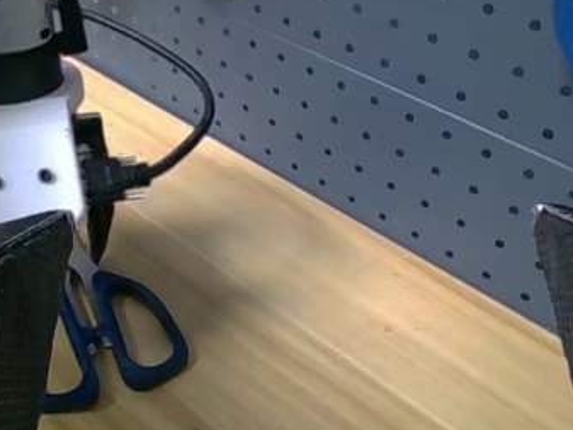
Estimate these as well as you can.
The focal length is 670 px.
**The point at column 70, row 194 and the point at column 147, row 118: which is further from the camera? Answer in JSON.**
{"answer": "point at column 147, row 118"}

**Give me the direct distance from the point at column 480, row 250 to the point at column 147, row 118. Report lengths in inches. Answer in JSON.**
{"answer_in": 10.6}

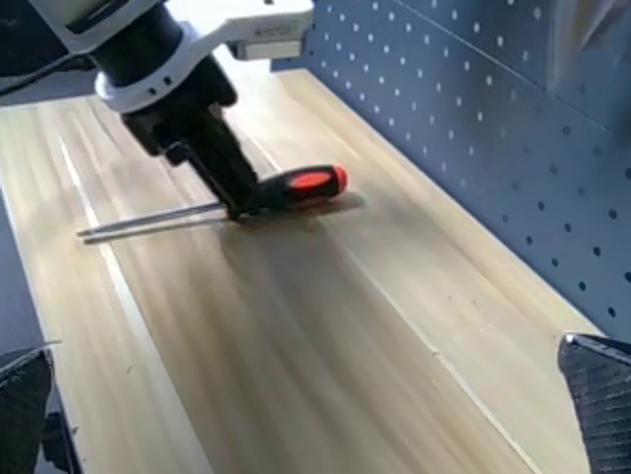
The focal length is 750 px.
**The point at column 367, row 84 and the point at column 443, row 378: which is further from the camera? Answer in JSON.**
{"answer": "point at column 367, row 84"}

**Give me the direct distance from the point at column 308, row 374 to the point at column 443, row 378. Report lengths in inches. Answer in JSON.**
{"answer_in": 2.7}

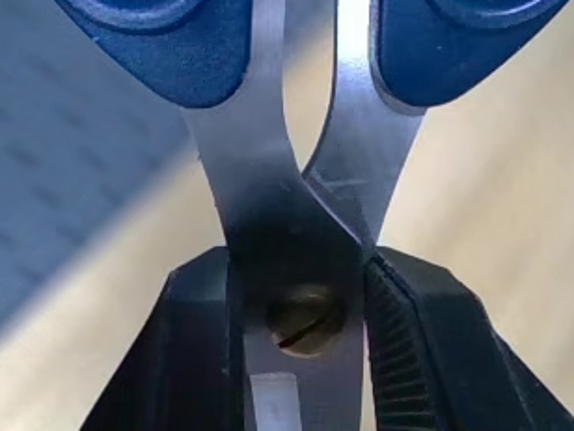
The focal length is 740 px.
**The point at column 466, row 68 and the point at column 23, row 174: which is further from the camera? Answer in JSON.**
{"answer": "point at column 23, row 174"}

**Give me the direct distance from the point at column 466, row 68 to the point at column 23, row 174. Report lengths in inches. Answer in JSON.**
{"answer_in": 9.7}

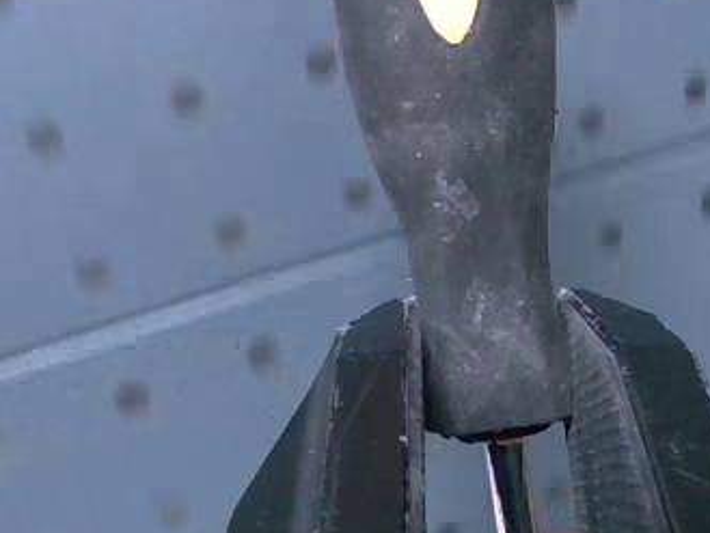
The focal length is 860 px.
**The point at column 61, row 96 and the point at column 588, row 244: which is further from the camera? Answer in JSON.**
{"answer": "point at column 588, row 244"}

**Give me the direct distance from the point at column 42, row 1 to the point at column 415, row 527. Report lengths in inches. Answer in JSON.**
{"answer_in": 4.9}

